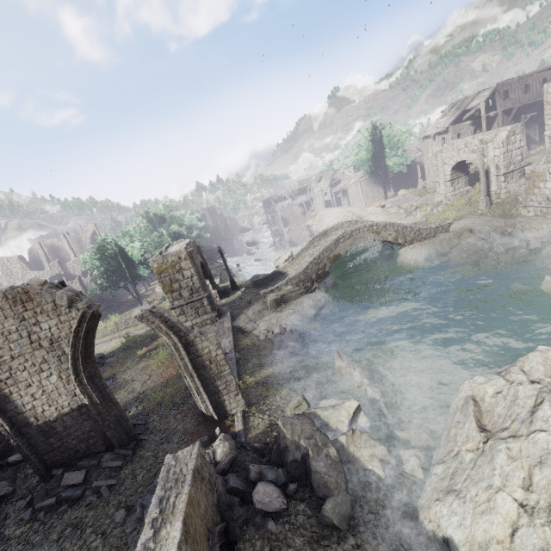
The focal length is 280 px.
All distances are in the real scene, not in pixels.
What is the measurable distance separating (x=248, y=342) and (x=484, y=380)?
1214 centimetres

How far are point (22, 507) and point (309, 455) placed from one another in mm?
9940

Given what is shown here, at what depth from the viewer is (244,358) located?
624 inches

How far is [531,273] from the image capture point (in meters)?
17.2

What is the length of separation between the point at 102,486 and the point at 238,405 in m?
5.06

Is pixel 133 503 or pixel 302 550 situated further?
pixel 133 503

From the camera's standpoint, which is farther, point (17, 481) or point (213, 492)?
point (17, 481)

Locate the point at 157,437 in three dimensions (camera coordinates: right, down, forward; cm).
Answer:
(-460, 635, 1077)

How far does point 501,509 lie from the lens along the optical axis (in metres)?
5.60

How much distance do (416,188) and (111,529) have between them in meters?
54.0

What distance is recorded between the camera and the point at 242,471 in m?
8.50

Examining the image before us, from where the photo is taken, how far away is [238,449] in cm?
940

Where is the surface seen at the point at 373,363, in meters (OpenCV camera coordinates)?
(5.10, 4.60, 14.37)

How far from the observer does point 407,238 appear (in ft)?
85.4

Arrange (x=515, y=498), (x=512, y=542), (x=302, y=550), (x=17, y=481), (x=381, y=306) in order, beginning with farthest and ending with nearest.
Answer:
(x=381, y=306)
(x=17, y=481)
(x=302, y=550)
(x=515, y=498)
(x=512, y=542)

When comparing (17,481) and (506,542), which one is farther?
(17,481)

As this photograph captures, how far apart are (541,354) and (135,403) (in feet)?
52.1

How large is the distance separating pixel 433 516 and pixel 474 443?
2119 mm

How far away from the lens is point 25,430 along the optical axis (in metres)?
9.39

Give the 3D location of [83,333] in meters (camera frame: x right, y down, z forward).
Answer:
(-6.33, 1.92, 9.10)

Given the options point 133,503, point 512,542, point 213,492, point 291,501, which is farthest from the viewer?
point 133,503

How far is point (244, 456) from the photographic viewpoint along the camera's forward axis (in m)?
9.14

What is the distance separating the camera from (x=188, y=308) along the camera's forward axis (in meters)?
20.5
